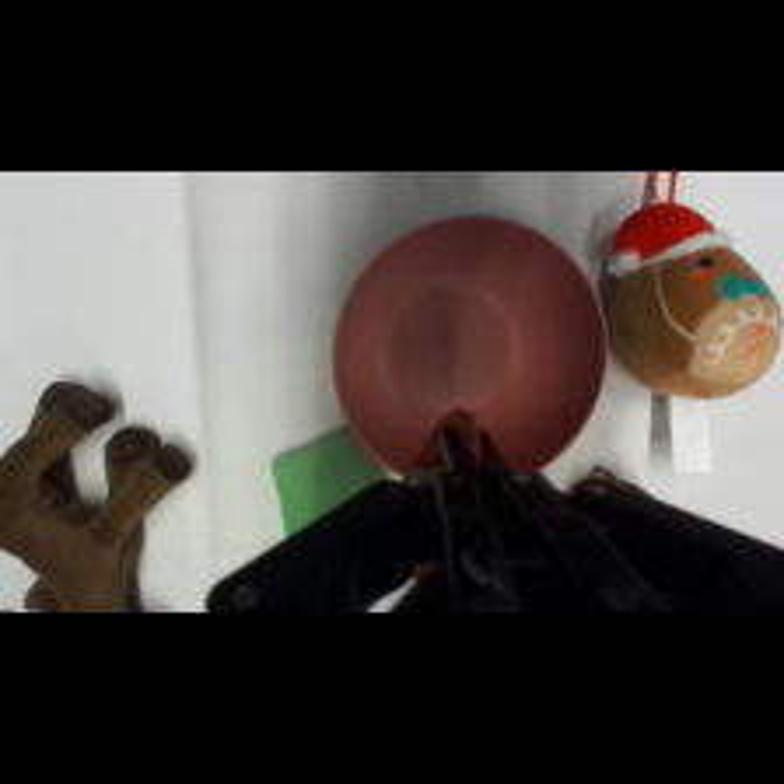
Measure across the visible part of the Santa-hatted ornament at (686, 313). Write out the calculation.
True size ≈ 12.1 cm
Edges: (617, 235), (747, 382)
Apparent size = √((747 − 617)² + (382 − 235)²) = 196 px
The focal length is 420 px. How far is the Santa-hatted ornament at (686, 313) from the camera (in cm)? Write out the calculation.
Distance from the camera = focal length × true size ÷ apparent size = 420 × 12.1 ÷ 196 = 25.9 cm
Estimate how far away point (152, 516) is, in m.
0.336
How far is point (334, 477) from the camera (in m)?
0.307
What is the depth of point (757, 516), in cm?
35.6
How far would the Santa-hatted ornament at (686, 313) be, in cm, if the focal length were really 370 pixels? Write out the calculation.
Distance from the camera = focal length × true size ÷ apparent size = 370 × 12.1 ÷ 196 = 22.8 cm
